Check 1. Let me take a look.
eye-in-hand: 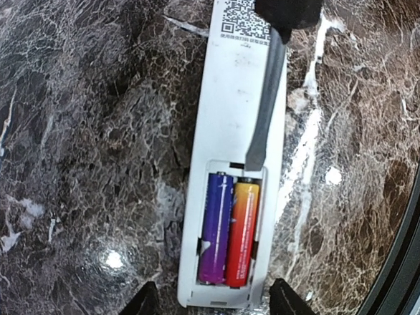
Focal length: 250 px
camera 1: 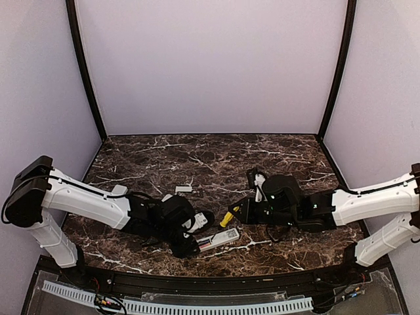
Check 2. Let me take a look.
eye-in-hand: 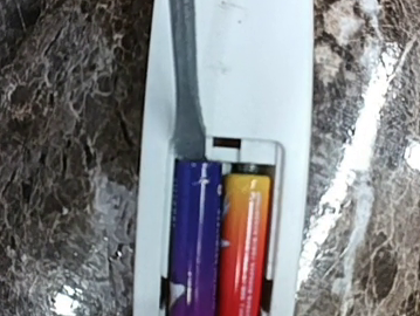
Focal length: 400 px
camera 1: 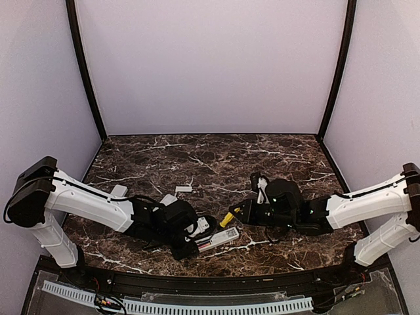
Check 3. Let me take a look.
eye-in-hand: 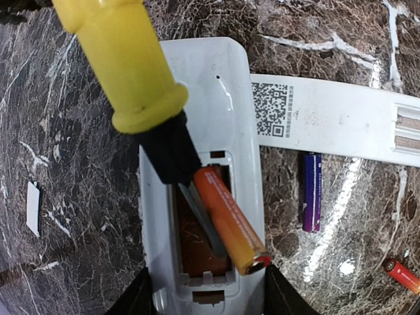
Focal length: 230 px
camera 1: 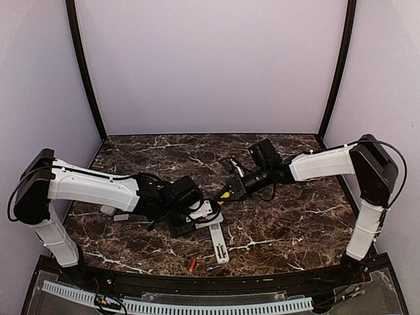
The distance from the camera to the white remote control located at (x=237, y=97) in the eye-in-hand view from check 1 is 9 cm.
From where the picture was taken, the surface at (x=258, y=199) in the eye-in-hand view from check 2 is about 8 cm away.
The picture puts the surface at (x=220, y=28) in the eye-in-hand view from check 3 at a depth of 12 cm.
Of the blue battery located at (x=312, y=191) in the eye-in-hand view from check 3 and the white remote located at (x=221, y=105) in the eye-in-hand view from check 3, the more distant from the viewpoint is the blue battery.
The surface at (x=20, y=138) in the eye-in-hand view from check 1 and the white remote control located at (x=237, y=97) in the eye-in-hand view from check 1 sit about 12 cm from each other.
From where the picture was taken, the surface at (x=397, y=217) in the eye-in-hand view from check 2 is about 10 cm away.
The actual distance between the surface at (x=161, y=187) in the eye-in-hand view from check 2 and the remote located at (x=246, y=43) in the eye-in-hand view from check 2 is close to 3 cm.
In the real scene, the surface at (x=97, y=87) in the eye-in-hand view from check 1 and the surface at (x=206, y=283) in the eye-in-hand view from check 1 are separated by 10 cm, point to point.
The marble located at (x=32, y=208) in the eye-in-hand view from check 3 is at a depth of 19 cm.
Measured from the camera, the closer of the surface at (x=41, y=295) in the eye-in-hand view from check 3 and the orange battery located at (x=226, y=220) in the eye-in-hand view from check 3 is the orange battery located at (x=226, y=220) in the eye-in-hand view from check 3.
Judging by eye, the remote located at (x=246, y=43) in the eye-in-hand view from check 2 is 8 cm from the camera.
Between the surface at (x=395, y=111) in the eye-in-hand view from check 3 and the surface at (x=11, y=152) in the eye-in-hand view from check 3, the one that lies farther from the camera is the surface at (x=11, y=152) in the eye-in-hand view from check 3.
